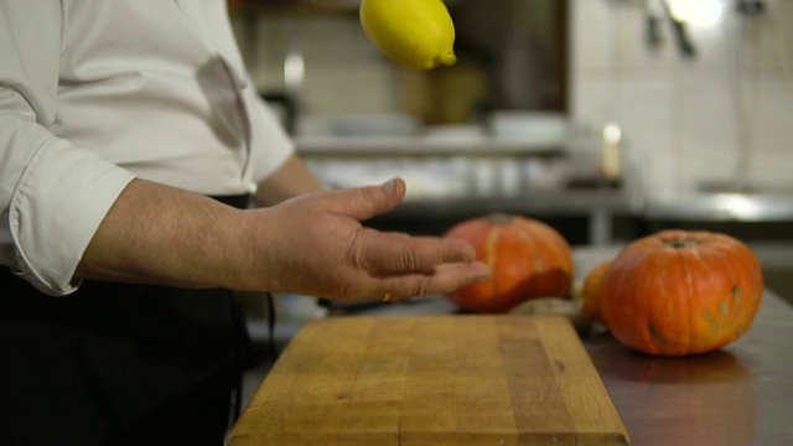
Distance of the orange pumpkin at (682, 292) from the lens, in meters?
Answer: Maybe 1.573m.
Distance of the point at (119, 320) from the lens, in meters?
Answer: Maybe 1.580m.
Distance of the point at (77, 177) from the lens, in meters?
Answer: Maybe 1.349m.
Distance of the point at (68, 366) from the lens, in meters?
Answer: Maybe 1.565m.
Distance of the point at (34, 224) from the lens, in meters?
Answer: Maybe 1.347m.
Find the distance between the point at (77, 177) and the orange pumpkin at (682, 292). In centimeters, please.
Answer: My estimate is 66.7cm.
